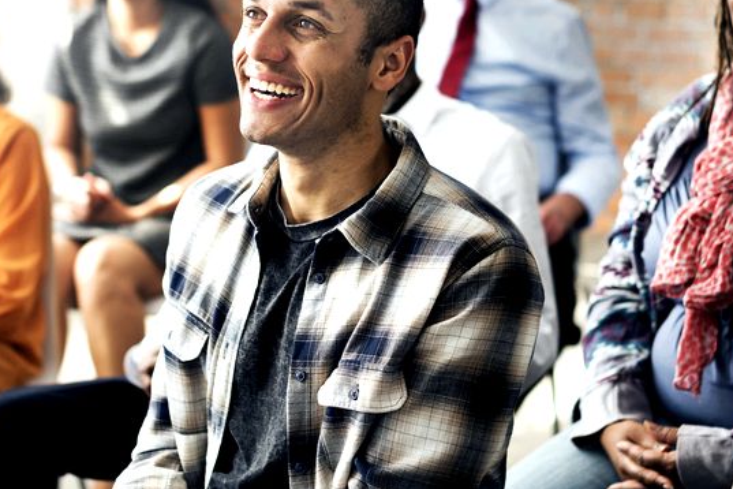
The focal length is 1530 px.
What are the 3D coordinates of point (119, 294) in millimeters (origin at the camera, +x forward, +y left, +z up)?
(3373, 549, -111)

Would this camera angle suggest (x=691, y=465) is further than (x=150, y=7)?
No

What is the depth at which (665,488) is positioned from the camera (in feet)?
6.89

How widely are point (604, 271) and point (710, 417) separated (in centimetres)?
33

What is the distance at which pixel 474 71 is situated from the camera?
3734mm

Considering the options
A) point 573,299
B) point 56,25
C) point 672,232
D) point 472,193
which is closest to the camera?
point 472,193

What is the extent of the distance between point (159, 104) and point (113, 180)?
23 cm

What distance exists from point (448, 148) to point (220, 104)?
46.5 inches

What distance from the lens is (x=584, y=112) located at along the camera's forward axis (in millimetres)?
3705

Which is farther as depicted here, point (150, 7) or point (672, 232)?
point (150, 7)

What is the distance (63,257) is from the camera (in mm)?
3584

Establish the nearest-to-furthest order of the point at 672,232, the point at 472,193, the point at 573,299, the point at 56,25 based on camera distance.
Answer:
the point at 472,193, the point at 672,232, the point at 573,299, the point at 56,25

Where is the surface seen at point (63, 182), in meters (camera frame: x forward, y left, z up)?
(3.64, 0.73, 0.15)

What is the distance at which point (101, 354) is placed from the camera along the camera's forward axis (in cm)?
340

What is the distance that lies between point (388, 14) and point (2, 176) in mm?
1378

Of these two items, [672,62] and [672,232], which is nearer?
[672,232]

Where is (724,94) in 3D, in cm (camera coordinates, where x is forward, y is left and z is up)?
(232, -54, 22)

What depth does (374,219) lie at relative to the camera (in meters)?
1.72

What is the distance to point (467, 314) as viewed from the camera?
1.66 meters

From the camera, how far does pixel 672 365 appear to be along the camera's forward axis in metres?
2.23

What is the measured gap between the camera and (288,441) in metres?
1.71

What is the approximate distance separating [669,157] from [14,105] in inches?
95.8

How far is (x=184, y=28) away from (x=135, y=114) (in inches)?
9.5
